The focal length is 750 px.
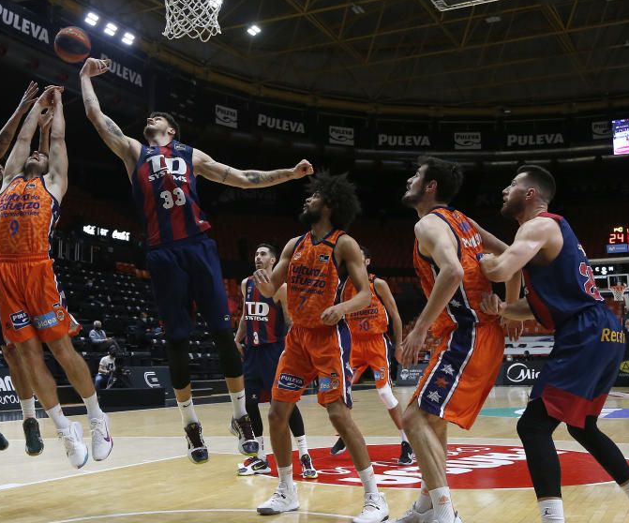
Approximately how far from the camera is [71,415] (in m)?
12.5

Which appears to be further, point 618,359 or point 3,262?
point 3,262

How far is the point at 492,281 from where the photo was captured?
4039 millimetres

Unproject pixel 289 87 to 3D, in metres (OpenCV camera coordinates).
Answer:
(-0.94, -6.45, 27.82)

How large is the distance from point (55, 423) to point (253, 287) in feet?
8.62

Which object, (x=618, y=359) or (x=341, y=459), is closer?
(x=618, y=359)

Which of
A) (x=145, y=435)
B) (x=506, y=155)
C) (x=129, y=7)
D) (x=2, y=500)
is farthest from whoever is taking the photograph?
(x=506, y=155)

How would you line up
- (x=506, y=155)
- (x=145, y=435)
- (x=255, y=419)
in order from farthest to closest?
(x=506, y=155)
(x=145, y=435)
(x=255, y=419)

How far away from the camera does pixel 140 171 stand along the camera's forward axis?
520cm

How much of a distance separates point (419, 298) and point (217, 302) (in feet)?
80.3

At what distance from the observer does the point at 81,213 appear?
1012 inches

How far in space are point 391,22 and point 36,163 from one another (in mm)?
20687

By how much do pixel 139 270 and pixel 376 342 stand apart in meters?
19.5

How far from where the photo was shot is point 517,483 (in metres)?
5.97

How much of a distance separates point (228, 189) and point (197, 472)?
2455cm

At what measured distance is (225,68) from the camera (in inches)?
1029

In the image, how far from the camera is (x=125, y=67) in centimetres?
2079

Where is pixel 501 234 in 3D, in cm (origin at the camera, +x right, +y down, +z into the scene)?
(791, -113, 3195)

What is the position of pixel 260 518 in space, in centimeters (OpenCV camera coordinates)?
(-35, 165, 483)

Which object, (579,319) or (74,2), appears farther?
(74,2)

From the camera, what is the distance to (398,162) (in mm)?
28762

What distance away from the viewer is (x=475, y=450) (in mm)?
8036

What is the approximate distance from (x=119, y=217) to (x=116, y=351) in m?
13.1
